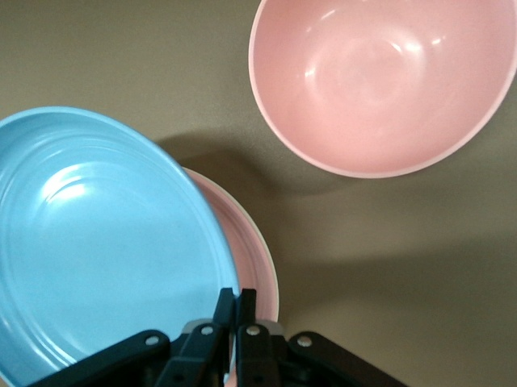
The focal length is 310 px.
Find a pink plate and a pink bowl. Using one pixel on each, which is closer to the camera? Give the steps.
Pink plate: at (254, 249), depth ≈ 22.6 cm
Pink bowl: at (379, 80), depth ≈ 20.5 cm
Compare the depths: 20.5 < 22.6
Closer to the camera: pink bowl
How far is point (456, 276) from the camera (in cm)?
21.4
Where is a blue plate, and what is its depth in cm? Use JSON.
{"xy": [97, 243], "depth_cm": 19.3}
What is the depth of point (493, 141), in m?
0.201
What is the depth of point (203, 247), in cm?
17.8
